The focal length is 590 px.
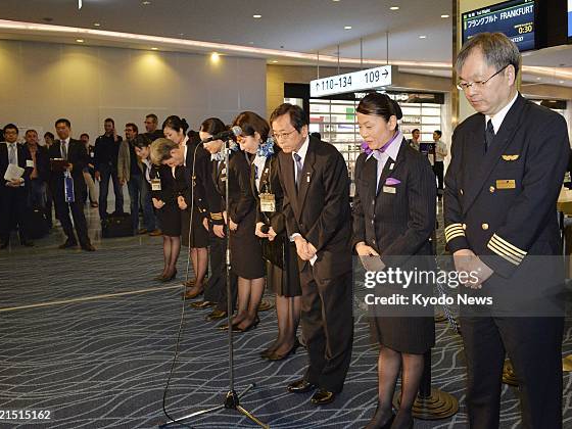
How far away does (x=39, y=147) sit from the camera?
9.11m

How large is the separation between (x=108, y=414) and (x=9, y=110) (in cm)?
1159

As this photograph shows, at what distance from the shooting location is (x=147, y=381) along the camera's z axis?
3.52m

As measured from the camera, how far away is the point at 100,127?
45.3 feet

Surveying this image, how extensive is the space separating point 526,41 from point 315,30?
6885 mm

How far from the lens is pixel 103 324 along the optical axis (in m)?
4.82

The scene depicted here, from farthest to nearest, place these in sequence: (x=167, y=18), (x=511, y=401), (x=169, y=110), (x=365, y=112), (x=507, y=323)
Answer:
(x=169, y=110)
(x=167, y=18)
(x=511, y=401)
(x=365, y=112)
(x=507, y=323)

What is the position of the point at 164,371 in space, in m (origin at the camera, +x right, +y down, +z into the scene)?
(-0.76, 0.98, 3.70)

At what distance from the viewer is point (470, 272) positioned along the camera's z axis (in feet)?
6.79

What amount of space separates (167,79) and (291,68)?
13.4ft

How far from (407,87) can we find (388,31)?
23.4 ft

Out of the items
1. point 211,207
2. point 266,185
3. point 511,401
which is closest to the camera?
point 511,401

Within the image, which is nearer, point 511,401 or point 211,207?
point 511,401

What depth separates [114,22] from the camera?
1058 centimetres

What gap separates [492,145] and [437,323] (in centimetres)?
281

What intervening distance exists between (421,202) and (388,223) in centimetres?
17

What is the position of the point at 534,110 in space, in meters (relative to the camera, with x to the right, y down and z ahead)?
(0.85, -0.35, 2.00)

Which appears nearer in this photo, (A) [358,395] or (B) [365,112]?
(B) [365,112]

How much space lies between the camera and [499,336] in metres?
2.11

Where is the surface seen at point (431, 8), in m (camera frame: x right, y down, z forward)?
(2.37, -3.35, 9.57)

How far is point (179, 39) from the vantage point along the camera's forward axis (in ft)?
42.4

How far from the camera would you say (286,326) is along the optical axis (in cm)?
376

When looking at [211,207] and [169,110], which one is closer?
[211,207]
